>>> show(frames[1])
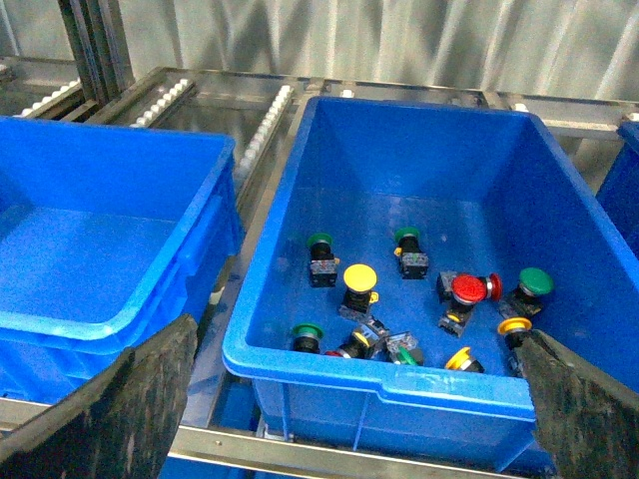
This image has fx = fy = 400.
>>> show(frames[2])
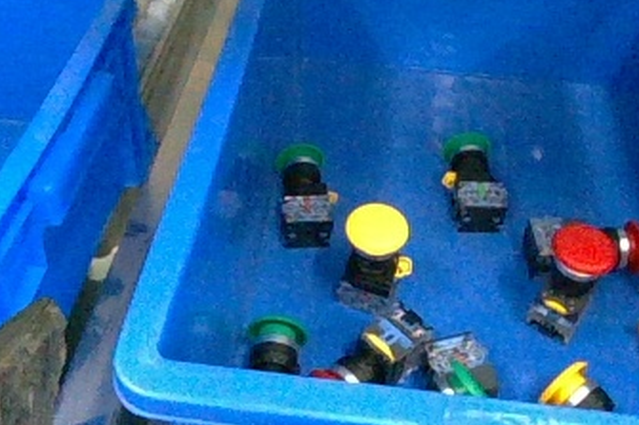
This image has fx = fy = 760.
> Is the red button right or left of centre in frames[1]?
Right
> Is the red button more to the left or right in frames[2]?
Right
